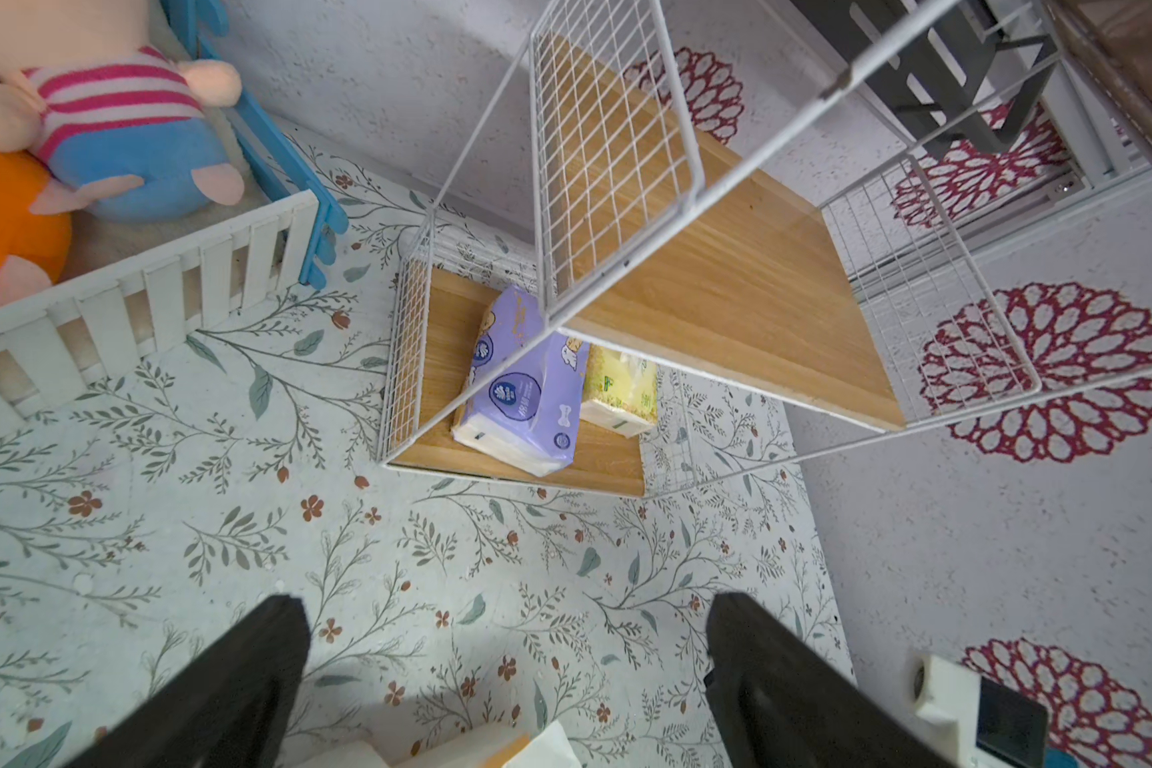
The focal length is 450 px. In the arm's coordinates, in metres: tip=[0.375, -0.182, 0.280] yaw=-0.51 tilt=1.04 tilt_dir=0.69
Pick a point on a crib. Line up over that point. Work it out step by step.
Crib: at (14, 360)
Spot straight below the gripper: (306, 608)
Offset right in the picture ≈ -0.168 m
Offset up in the picture ≈ 0.104 m
Picture right, in the arm's axes = (cos(yaw), sin(yaw)) = (cos(-0.51), sin(-0.51)) = (0.873, -0.488)
Picture up, in the arm's axes = (-sin(yaw), cos(yaw)) = (0.488, 0.873)
Move = offset right * picture right + offset up * picture up = -0.168 * (0.873, -0.488) + 0.104 * (0.488, 0.873) = (-0.096, 0.173) m
New position = tip + move = (0.375, -0.182) + (-0.096, 0.173) = (0.279, -0.009) m
Distance to move = sqrt((-0.096)^2 + 0.173^2) = 0.198 m
Lined up to begin with (within 0.02 m)? 0.198 >= 0.02, so no
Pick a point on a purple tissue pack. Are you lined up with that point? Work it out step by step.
Purple tissue pack: at (521, 416)
Spot straight below the gripper: (306, 608)
Offset right in the picture ≈ 0.125 m
Offset up in the picture ≈ 0.132 m
Picture right, in the arm's axes = (cos(yaw), sin(yaw)) = (cos(-0.51), sin(-0.51)) = (0.873, -0.488)
Picture up, in the arm's axes = (-sin(yaw), cos(yaw)) = (0.488, 0.873)
Move = offset right * picture right + offset up * picture up = 0.125 * (0.873, -0.488) + 0.132 * (0.488, 0.873) = (0.174, 0.054) m
New position = tip + move = (0.375, -0.182) + (0.174, 0.054) = (0.549, -0.128) m
Distance to move = sqrt(0.174^2 + 0.054^2) = 0.182 m
Lined up (within 0.02 m)? 0.182 >= 0.02, so no
